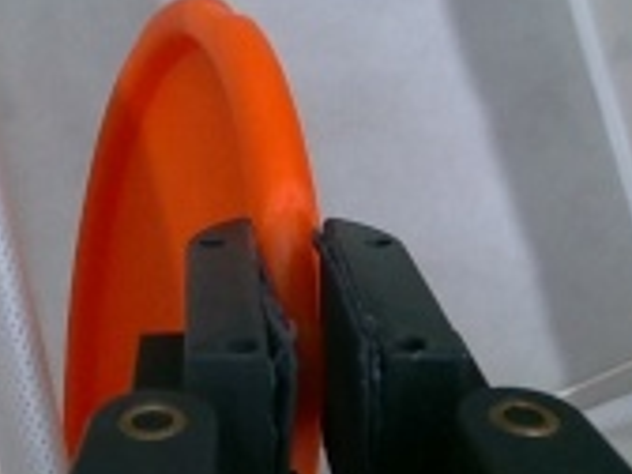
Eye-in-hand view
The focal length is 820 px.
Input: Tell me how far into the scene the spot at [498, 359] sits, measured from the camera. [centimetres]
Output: 34.8 cm
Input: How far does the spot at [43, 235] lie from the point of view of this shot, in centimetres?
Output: 29.6 cm
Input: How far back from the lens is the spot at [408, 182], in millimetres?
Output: 341 mm
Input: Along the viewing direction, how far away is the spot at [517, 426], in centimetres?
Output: 7.4 cm
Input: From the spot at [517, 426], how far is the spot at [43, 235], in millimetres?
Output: 253 mm
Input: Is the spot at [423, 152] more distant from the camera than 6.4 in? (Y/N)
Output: Y
